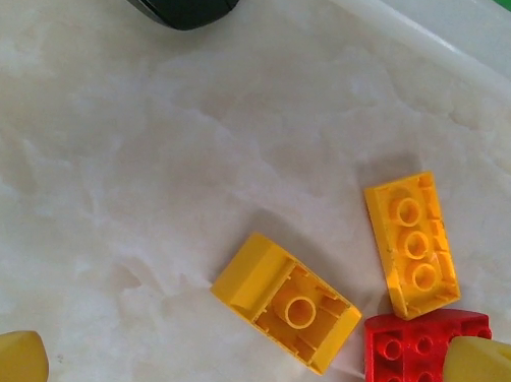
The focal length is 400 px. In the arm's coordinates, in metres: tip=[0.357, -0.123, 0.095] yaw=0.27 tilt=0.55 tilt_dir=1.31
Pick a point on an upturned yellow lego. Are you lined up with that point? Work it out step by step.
Upturned yellow lego: pixel (287, 304)
Spot straight below the gripper: (187, 292)
Gap right in the image ~ 0.036 m
Gap up in the image ~ -0.003 m
Image right, in the arm's axes = (cos(yaw), sin(yaw)) = (cos(0.27), sin(0.27)) = (0.964, 0.267)
Image up, in the arm's axes = (-sin(yaw), cos(yaw)) = (-0.267, 0.964)
Move = gap right * image right + gap up * image up = 0.036 * (0.964, 0.267) + (-0.003) * (-0.267, 0.964) = (0.036, 0.007) m
Goal = tip + move = (0.357, -0.123) + (0.036, 0.007) = (0.393, -0.116) m
Distance to move = sqrt(0.036**2 + 0.007**2) = 0.037 m
Lined up (within 0.02 m)? 0.037 >= 0.02, so no
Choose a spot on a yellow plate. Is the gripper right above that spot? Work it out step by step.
Yellow plate: pixel (412, 244)
Spot straight below the gripper: (187, 292)
Gap right in the image ~ 0.104 m
Gap up in the image ~ 0.020 m
Image right, in the arm's axes = (cos(yaw), sin(yaw)) = (cos(0.27), sin(0.27)) = (0.964, 0.267)
Image up, in the arm's axes = (-sin(yaw), cos(yaw)) = (-0.267, 0.964)
Move = gap right * image right + gap up * image up = 0.104 * (0.964, 0.267) + 0.020 * (-0.267, 0.964) = (0.095, 0.047) m
Goal = tip + move = (0.357, -0.123) + (0.095, 0.047) = (0.452, -0.076) m
Distance to move = sqrt(0.095**2 + 0.047**2) = 0.106 m
Lined up (within 0.02 m)? 0.106 >= 0.02, so no
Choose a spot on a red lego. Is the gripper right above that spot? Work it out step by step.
Red lego: pixel (419, 353)
Spot straight below the gripper: (187, 292)
Gap right in the image ~ 0.097 m
Gap up in the image ~ -0.027 m
Image right, in the arm's axes = (cos(yaw), sin(yaw)) = (cos(0.27), sin(0.27)) = (0.964, 0.267)
Image up, in the arm's axes = (-sin(yaw), cos(yaw)) = (-0.267, 0.964)
Move = gap right * image right + gap up * image up = 0.097 * (0.964, 0.267) + (-0.027) * (-0.267, 0.964) = (0.101, 0.000) m
Goal = tip + move = (0.357, -0.123) + (0.101, 0.000) = (0.458, -0.123) m
Distance to move = sqrt(0.101**2 + 0.000**2) = 0.101 m
Lined up (within 0.02 m)? 0.101 >= 0.02, so no
